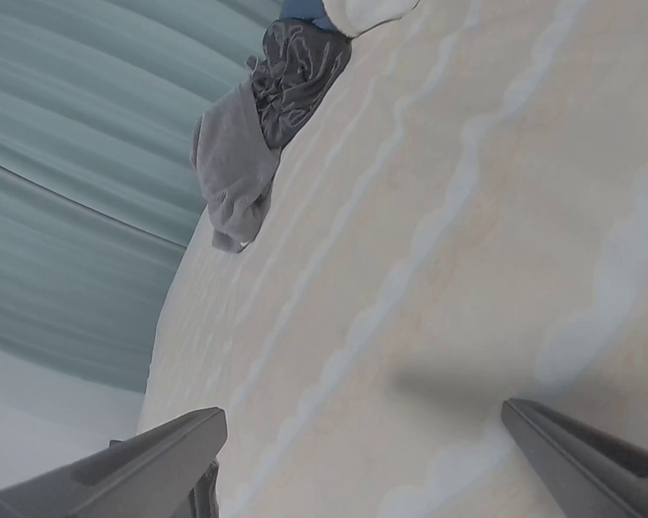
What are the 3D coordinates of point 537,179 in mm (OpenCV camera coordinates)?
(75, -28, 91)

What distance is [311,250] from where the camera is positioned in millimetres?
223

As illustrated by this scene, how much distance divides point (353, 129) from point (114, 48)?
59.93 inches

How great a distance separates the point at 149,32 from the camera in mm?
1073

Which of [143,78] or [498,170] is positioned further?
[143,78]

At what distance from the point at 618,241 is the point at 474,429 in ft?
0.235

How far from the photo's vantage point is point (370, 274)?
0.156 metres

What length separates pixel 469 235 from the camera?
0.111m

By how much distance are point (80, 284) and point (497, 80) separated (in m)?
2.237

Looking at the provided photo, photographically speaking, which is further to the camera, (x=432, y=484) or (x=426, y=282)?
(x=426, y=282)

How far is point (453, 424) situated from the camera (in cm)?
8.9

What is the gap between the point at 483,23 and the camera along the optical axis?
0.141m

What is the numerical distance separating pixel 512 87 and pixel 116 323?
7.797 ft

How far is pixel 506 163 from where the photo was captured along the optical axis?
10.5 cm

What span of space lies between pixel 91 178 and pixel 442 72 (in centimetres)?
176.1

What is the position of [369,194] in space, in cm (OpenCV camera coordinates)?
(2.7, -4.0, 18.4)

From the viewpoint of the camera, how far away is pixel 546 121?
93 mm

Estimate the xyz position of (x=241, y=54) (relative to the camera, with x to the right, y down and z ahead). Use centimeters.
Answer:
(-39.7, -93.1, 123.6)

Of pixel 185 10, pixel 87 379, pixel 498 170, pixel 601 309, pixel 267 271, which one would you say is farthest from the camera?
pixel 87 379

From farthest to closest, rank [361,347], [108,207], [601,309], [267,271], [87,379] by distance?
[87,379], [108,207], [267,271], [361,347], [601,309]

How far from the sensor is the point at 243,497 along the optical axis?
0.192m

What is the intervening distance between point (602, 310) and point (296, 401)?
0.530 ft
